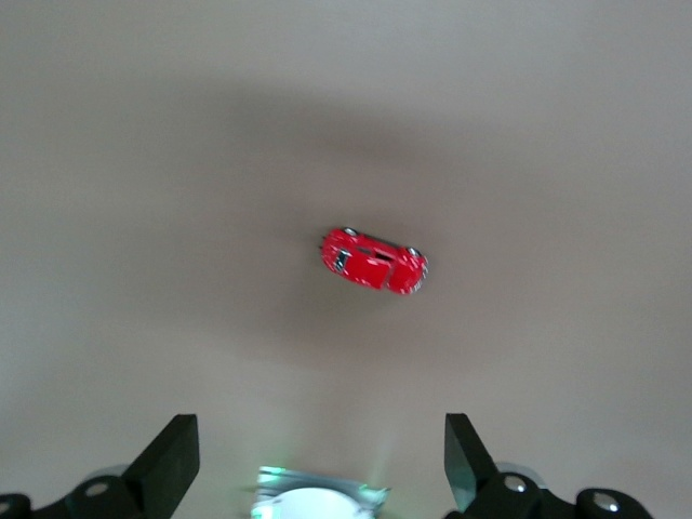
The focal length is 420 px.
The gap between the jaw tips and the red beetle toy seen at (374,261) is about 19.0 cm.
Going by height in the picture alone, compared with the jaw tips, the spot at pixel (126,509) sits lower.
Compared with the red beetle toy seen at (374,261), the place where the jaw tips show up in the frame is lower.
